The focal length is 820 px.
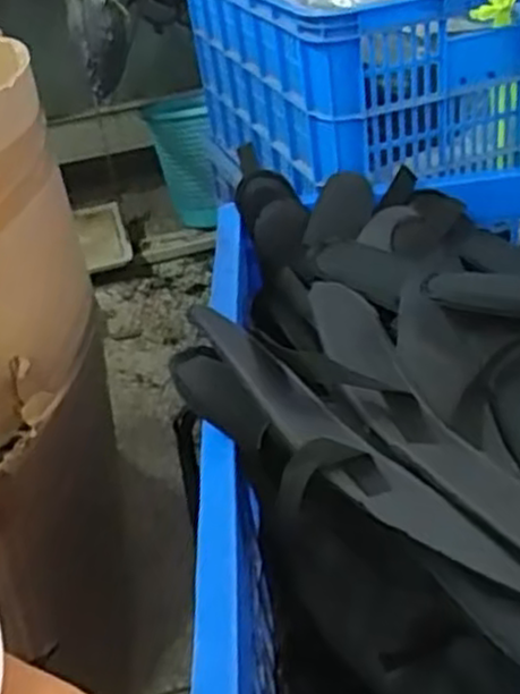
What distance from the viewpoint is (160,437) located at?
1236 millimetres

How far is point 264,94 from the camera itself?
106.5 cm

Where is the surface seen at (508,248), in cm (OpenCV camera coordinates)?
(25.9, -10.2, 84.3)

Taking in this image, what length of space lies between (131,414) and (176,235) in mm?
505

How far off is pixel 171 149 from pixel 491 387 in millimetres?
1104

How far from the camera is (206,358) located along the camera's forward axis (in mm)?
613

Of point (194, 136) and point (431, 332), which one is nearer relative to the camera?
point (431, 332)

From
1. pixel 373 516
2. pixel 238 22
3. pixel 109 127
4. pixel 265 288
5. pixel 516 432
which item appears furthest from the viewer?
pixel 109 127

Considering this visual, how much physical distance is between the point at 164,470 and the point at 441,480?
0.680 meters

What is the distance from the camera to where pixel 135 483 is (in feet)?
3.831

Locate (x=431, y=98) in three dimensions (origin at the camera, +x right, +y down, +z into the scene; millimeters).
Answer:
(192, -279, 893)

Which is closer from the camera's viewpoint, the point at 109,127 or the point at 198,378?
the point at 198,378

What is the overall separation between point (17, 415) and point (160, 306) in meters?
0.855

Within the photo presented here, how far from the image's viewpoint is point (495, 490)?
0.601 meters

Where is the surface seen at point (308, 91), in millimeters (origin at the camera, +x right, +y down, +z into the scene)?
(56, -293, 916)

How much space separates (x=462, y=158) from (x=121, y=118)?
93.3 centimetres

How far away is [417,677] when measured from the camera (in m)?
0.559

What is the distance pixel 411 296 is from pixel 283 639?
1.011 ft

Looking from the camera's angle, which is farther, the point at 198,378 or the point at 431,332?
the point at 431,332

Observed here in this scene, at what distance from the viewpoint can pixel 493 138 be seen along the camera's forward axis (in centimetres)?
99.0

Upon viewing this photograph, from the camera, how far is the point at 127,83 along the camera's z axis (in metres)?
1.821

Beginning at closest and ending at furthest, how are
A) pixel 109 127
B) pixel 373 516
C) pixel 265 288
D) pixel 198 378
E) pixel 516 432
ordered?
1. pixel 373 516
2. pixel 198 378
3. pixel 516 432
4. pixel 265 288
5. pixel 109 127

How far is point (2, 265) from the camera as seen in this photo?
644 millimetres
